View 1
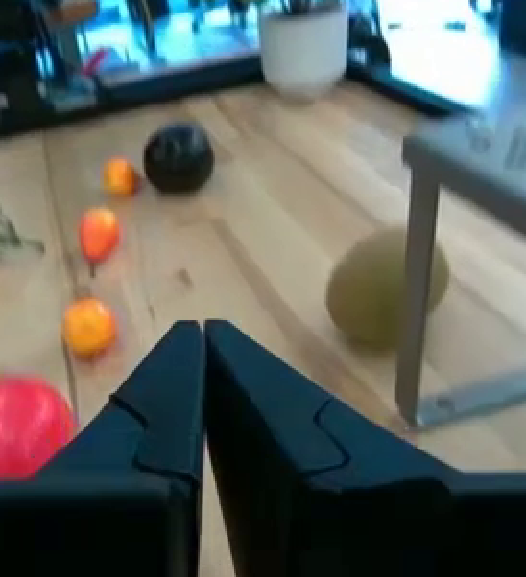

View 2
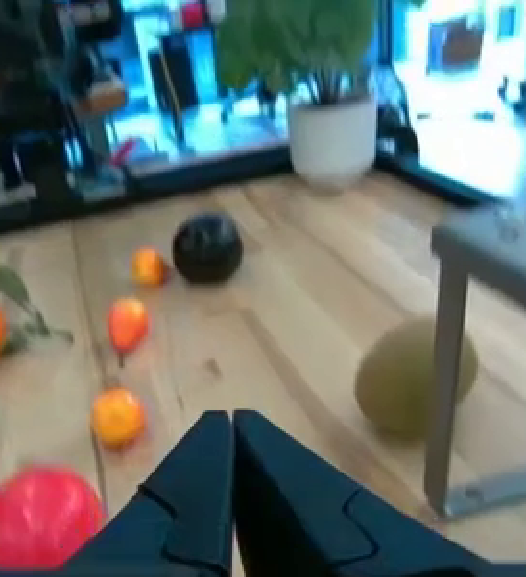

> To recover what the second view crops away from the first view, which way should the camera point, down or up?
down
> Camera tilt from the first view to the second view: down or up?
up
